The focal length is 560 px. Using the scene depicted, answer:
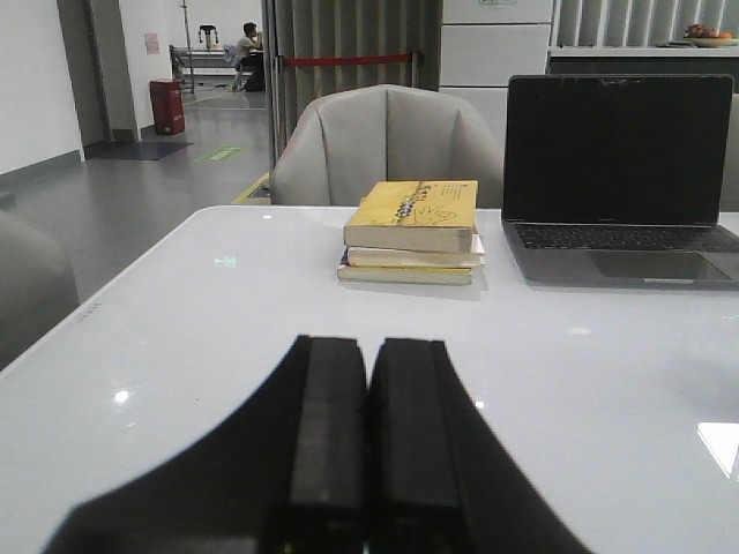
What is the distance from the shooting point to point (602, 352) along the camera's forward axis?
0.503 metres

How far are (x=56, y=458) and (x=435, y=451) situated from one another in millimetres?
387

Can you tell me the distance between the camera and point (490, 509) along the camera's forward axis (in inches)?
2.76

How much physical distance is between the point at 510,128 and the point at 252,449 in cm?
78.1

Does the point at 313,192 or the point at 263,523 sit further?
the point at 313,192

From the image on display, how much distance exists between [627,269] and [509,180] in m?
0.224

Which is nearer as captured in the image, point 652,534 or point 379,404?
point 379,404

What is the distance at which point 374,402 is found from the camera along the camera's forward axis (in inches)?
3.85

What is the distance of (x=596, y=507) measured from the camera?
1.114 ft

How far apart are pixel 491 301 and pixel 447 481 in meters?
0.538

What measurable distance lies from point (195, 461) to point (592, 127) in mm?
817

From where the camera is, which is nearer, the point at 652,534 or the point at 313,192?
the point at 652,534

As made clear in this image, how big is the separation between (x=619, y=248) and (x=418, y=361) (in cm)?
68.2

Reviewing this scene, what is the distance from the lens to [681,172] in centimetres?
79.6

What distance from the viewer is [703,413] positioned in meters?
0.420

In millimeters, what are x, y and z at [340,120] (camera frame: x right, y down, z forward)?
(-63, -269, 1164)

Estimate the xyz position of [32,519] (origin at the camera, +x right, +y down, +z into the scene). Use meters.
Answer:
(-0.197, 0.157, 0.332)

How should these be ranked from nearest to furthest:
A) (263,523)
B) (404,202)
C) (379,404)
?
(263,523), (379,404), (404,202)

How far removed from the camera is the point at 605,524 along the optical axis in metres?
0.328

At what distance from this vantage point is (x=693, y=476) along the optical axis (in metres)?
0.362

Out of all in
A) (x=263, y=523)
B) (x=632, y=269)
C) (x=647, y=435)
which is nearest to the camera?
(x=263, y=523)

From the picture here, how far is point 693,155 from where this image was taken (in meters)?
0.790

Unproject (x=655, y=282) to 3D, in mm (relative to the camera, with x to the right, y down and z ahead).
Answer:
(312, 34, 626)
